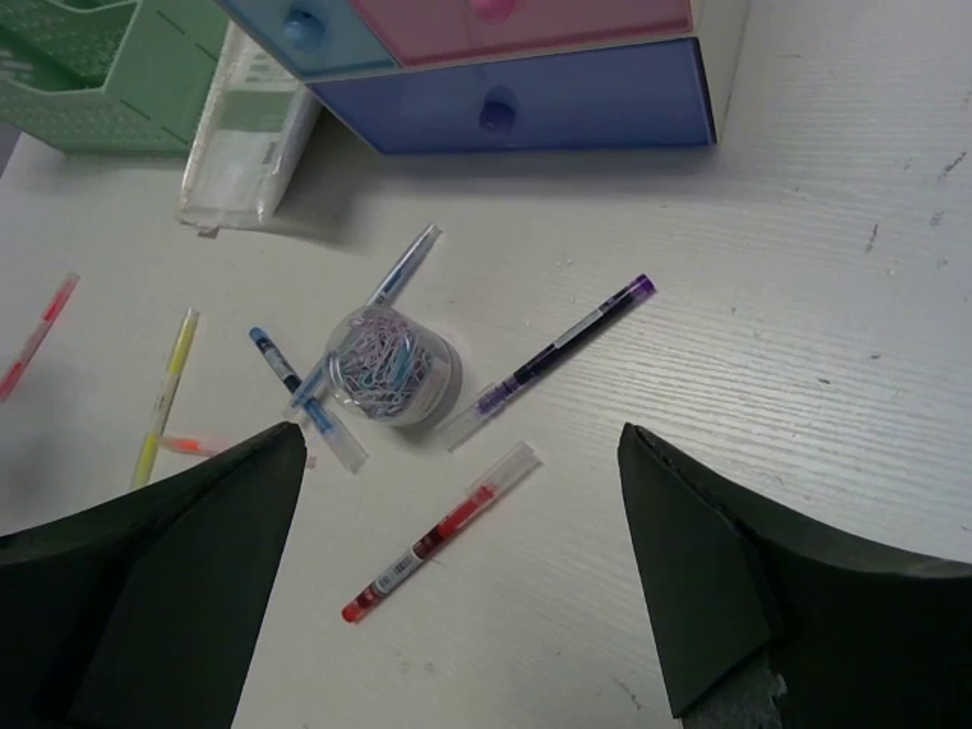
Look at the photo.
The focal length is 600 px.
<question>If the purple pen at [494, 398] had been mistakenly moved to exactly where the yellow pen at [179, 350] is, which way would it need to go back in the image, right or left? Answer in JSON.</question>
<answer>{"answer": "right"}</answer>
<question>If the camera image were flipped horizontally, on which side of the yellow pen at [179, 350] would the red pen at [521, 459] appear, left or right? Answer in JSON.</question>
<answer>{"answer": "left"}</answer>
